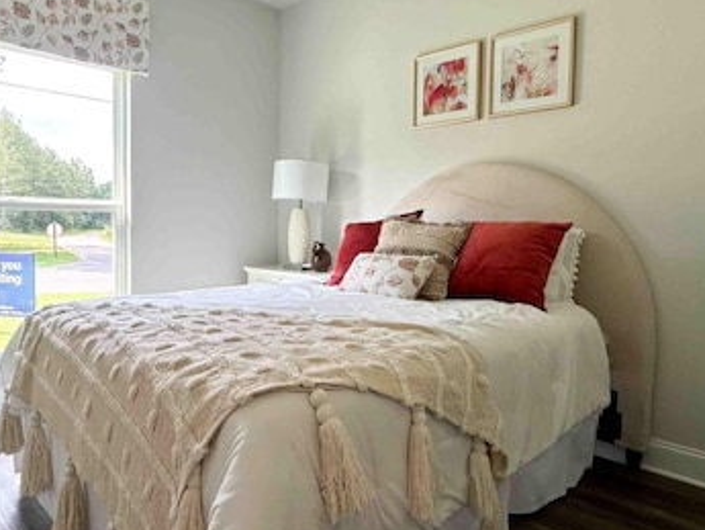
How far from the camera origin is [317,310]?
2157mm

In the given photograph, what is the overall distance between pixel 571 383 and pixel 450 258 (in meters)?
0.76

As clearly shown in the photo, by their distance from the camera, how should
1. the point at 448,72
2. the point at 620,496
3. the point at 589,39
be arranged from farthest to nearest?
the point at 448,72, the point at 589,39, the point at 620,496

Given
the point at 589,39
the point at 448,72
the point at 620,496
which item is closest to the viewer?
the point at 620,496

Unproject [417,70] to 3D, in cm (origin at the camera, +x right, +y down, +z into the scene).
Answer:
(35, -109, 349)

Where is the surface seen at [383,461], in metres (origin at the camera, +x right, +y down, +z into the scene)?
(0.06, 0.42, 1.26)

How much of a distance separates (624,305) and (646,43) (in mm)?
1088

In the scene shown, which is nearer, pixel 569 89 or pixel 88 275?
pixel 569 89

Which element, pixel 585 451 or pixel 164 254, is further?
pixel 164 254

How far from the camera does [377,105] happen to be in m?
3.74

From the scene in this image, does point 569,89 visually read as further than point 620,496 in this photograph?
Yes

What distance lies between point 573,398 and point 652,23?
5.25ft

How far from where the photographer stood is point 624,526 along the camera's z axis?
2.06 m

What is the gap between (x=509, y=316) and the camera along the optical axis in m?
2.14

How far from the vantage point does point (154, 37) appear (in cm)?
360

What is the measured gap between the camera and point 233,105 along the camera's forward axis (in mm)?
4085

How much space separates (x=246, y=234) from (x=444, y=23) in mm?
1849

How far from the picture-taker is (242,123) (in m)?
4.14

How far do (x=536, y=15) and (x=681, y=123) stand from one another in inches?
34.9

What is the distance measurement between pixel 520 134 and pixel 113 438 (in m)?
2.43

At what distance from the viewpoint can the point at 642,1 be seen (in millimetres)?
2668

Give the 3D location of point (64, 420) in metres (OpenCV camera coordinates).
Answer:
(-0.83, 0.44, 1.62)

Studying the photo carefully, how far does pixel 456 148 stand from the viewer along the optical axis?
10.9 ft
